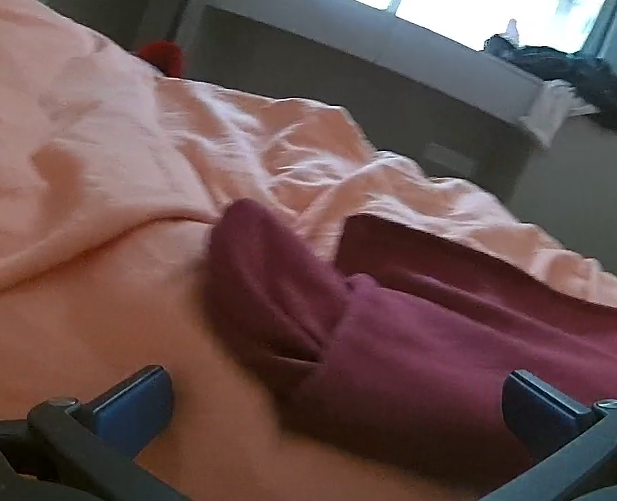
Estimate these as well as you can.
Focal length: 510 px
### Point to a dark red garment.
[420, 327]

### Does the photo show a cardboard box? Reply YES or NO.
NO

